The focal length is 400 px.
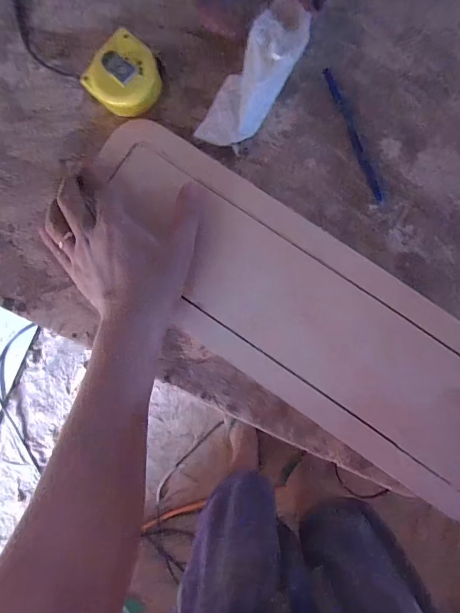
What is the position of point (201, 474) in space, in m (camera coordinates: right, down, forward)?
(-0.085, 0.499, 1.176)

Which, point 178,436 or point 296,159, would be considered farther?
point 178,436

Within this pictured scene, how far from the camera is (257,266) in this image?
375 mm

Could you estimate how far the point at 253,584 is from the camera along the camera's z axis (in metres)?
0.532

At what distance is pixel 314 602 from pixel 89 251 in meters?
0.491

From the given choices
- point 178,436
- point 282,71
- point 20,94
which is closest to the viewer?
point 282,71

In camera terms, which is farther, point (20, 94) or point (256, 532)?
point (256, 532)

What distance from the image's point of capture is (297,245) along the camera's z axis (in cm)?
37.0

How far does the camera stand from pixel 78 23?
400 mm

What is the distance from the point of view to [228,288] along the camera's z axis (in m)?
0.374

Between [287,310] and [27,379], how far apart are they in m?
1.110

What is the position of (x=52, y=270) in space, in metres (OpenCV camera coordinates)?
(-0.181, -0.037, 0.403)

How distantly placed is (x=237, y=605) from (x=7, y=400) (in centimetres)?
99.0

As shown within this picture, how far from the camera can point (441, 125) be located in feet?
1.224

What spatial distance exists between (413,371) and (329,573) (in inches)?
14.76

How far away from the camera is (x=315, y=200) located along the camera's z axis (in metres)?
0.383

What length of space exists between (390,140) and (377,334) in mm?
186

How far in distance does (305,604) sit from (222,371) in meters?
0.326

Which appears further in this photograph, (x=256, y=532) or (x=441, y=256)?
(x=256, y=532)

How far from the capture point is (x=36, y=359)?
4.055 feet

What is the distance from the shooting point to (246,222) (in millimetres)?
372

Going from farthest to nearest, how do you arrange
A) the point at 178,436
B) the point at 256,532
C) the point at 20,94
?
the point at 178,436, the point at 256,532, the point at 20,94

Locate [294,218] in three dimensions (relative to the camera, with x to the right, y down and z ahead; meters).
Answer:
(0.060, -0.082, 0.368)
